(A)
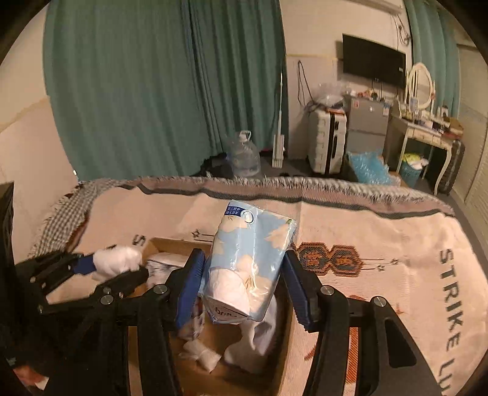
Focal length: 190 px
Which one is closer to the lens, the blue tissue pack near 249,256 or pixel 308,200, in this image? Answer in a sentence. I'd say the blue tissue pack near 249,256.
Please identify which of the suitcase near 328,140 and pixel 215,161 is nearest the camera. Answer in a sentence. The suitcase near 328,140 is closer.
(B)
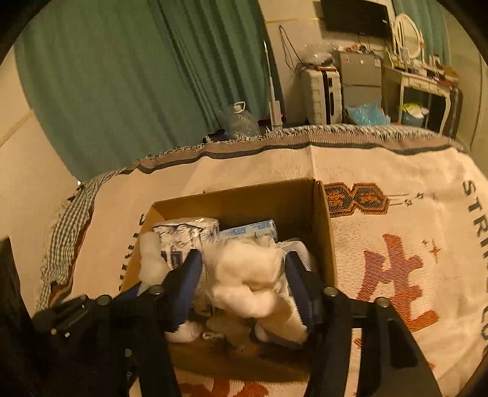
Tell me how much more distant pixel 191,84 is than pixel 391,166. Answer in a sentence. Pixel 191,84 is farther by 4 ft.
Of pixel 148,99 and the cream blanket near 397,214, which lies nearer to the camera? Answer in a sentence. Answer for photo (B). The cream blanket near 397,214 is the nearer one.
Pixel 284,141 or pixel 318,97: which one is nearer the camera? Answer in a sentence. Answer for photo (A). Pixel 318,97 is the nearer one.
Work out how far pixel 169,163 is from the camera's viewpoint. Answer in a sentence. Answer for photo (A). I'd say 5 ft.
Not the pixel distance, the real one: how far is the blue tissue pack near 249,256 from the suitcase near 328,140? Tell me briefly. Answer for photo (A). 5 ft
